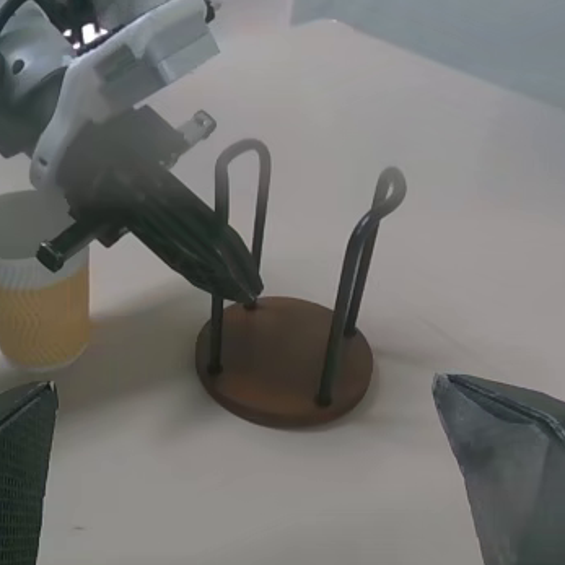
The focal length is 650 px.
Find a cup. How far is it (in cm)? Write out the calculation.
Pixel: (36, 308)
Edge pixels: (0, 196), (70, 363)
Span in pixels = sqrt((70 - 0)**2 + (363 - 196)**2) = 181 px
Actual span ~ 10.3 cm
Distance = focal length * actual span / span in pixels = 650 * 10.3 / 181 = 37.0 cm
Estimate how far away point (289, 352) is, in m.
0.39
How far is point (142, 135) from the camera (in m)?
0.29
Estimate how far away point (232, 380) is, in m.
0.37
